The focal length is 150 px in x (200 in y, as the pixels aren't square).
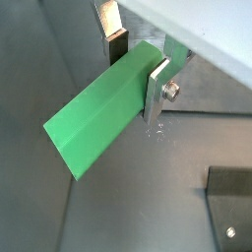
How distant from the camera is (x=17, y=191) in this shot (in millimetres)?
212

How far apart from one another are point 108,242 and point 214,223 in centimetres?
17.4

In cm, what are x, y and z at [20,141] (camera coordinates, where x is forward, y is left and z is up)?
(23.1, 15.6, -1.6)

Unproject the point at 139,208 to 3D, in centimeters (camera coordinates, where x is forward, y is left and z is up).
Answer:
(26.8, -2.8, -10.6)

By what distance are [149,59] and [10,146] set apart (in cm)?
21.5

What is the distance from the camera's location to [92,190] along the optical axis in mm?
282

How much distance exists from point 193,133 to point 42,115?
0.308 m

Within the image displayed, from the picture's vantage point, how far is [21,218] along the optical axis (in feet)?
0.679

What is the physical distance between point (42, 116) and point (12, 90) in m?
0.052

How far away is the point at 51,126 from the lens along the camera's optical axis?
97 mm

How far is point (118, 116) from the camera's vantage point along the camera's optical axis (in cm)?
11.3

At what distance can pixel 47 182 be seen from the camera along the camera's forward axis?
24.8 centimetres

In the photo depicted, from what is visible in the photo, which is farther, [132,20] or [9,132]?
[132,20]

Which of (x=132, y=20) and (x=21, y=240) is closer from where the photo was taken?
(x=21, y=240)

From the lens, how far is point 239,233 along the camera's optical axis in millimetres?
245

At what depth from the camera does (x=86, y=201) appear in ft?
0.895

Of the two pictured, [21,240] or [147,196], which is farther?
[147,196]
